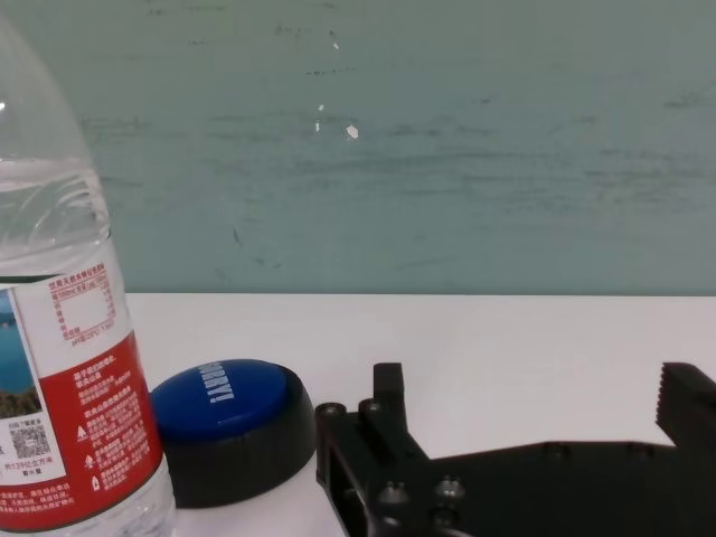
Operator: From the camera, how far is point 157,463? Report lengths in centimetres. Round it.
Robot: 26 centimetres
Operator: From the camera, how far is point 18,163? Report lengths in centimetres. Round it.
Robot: 20 centimetres
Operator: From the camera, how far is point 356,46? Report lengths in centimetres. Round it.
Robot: 46 centimetres
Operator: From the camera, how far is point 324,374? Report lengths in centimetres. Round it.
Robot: 40 centimetres
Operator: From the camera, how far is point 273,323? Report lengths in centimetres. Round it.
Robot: 48 centimetres
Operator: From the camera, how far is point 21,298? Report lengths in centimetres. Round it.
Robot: 20 centimetres
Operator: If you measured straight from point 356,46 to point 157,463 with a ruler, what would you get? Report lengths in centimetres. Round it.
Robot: 31 centimetres
